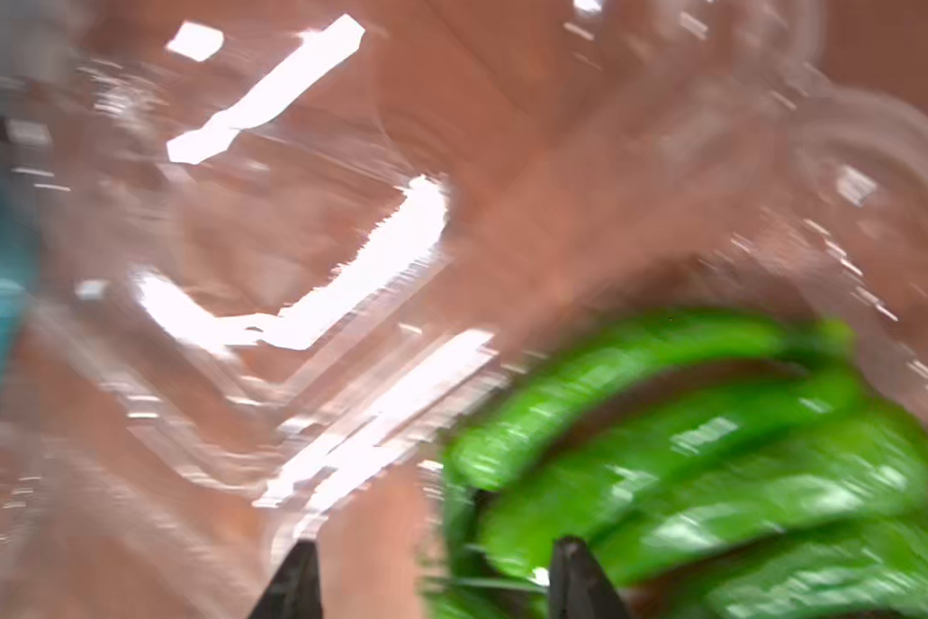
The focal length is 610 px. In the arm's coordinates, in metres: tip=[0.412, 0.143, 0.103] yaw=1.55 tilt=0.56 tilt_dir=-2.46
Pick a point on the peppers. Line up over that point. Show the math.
Peppers: at (729, 478)
Where the gripper would land: (565, 420)
Error right in the picture ≈ 0.042 m
Error up in the picture ≈ -0.008 m
Picture right, in the arm's axes = (cos(yaw), sin(yaw)) = (cos(1.55), sin(1.55)) = (0.021, 1.000)
Picture up, in the arm's axes = (-sin(yaw), cos(yaw)) = (-1.000, 0.021)
Move = error right × picture right + error up × picture up = 0.042 × (0.021, 1.000) + (-0.008) × (-1.000, 0.021) = (0.009, 0.042) m
New position = tip + move = (0.412, 0.143) + (0.009, 0.042) = (0.421, 0.185) m
Distance to move = √(0.009² + 0.042²) = 0.043 m
Already lined up (within 0.02 m)? 0.043 ≥ 0.02, so no
